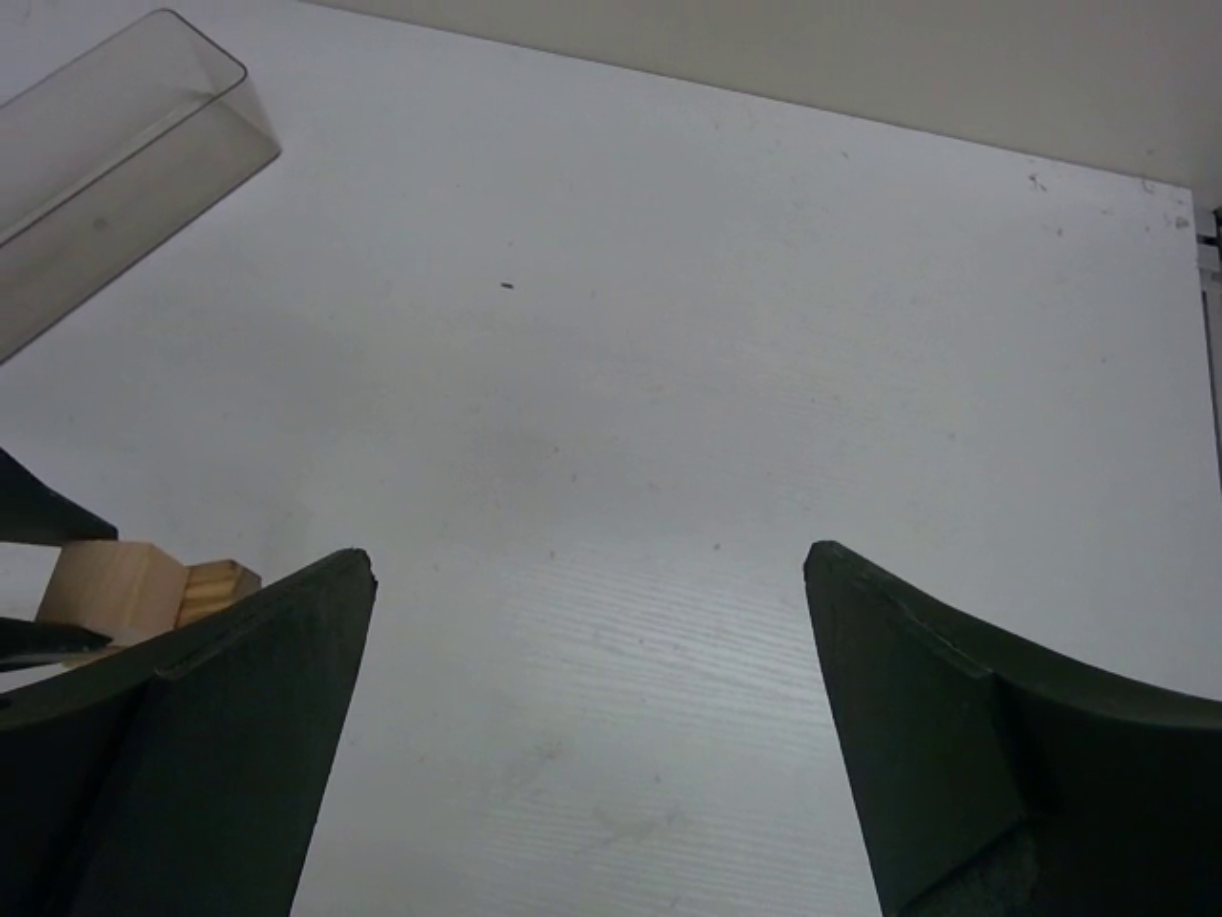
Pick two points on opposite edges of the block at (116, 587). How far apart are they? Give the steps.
True size ≈ 3.0 cm
Edges: (102, 632), (131, 543)
Size in the image = √((131 − 102)² + (632 − 543)²) = 94 px
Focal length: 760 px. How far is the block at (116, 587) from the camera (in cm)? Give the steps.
Distance from the camera = focal length × true size ÷ size in the image = 760 × 3.0 ÷ 94 = 24.3 cm
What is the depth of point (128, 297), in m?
0.435
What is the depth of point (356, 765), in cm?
35.3
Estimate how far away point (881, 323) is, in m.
0.459
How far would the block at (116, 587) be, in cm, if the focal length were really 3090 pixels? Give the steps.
Distance from the camera = focal length × true size ÷ size in the image = 3090 × 3.0 ÷ 94 = 98.6 cm
